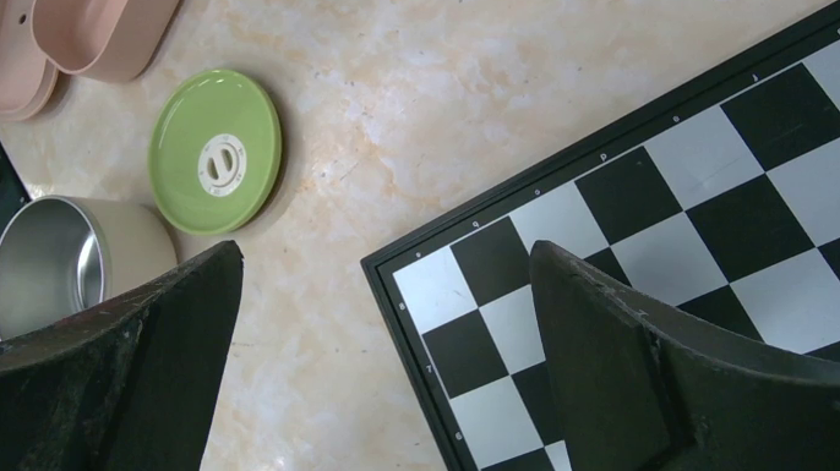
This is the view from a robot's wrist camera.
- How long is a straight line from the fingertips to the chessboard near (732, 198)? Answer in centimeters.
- 17.0 cm
